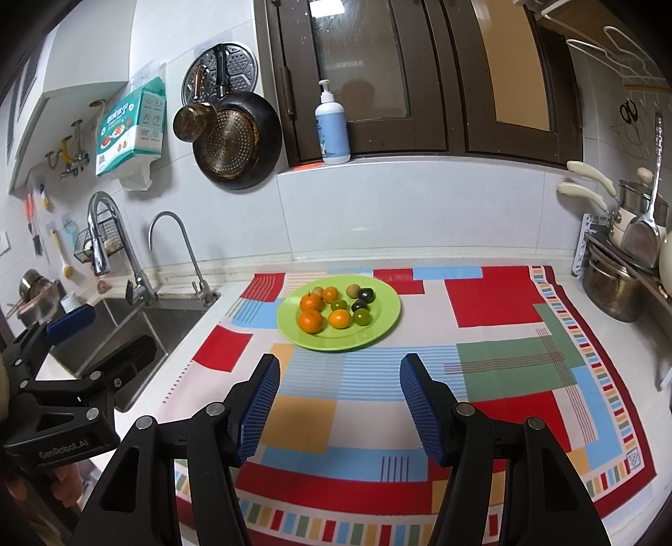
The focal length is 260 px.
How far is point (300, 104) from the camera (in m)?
0.466
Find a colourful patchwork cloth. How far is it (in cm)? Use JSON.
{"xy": [339, 469], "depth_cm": 22.6}
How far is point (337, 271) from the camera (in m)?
0.576
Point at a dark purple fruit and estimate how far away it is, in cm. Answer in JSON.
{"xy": [367, 294], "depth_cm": 46.6}
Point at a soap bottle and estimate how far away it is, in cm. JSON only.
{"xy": [330, 114], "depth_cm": 42.0}
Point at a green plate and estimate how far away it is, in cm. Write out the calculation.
Position in the image: (386, 308)
Opposite edges: (277, 322), (400, 303)
Size in pixels = sqrt((400 - 277)^2 + (322 - 303)^2) = 124 px
Physical size: about 21.6 cm
Distance from the camera = focal length * physical size / size in pixels = 260 * 21.6 / 124 = 45.3 cm
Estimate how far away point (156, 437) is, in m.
0.056
